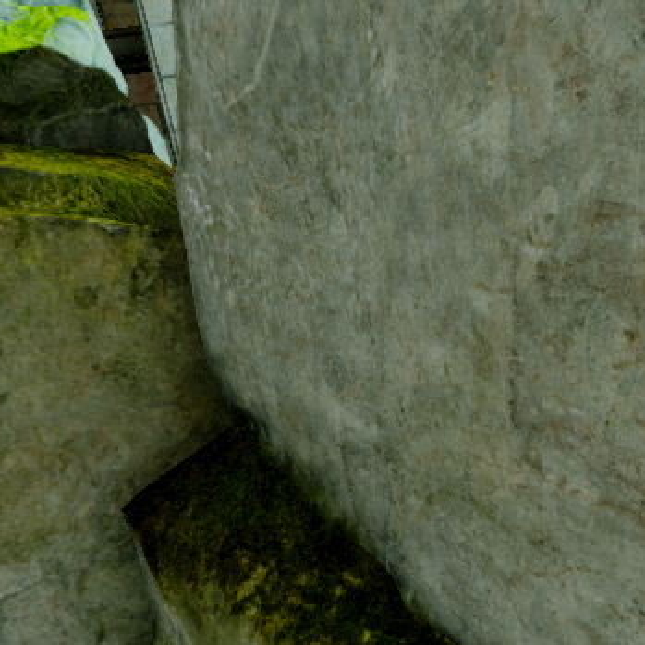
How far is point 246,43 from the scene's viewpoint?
7.16 ft

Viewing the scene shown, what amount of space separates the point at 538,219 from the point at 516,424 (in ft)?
1.75

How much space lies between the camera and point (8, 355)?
327 cm

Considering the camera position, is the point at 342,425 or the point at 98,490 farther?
the point at 98,490

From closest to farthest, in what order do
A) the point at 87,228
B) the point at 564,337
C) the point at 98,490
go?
the point at 564,337, the point at 98,490, the point at 87,228

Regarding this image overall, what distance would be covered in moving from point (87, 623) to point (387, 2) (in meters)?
3.10

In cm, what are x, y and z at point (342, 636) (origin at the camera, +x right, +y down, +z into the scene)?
(8, 121, 214)

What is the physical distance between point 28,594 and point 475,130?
120 inches

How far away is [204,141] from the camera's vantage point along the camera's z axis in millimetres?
2700

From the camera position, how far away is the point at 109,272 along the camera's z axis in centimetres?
341

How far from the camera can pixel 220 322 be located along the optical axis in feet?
9.79

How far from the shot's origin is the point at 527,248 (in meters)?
1.32

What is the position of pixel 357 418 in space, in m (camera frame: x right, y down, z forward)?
(0.15, 0.38, 2.27)

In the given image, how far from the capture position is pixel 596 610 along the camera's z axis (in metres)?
1.36

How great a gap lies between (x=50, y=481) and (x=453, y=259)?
8.25ft

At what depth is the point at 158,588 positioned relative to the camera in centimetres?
265

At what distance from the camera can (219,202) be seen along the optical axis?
2728mm

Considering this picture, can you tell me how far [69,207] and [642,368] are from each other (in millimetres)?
3417

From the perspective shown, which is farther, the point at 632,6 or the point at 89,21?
the point at 89,21

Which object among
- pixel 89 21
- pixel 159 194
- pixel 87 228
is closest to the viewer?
pixel 87 228

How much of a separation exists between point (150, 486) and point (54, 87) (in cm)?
326

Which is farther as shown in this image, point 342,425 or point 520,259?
point 342,425

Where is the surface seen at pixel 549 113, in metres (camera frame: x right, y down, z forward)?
(0.47, -0.42, 1.20)
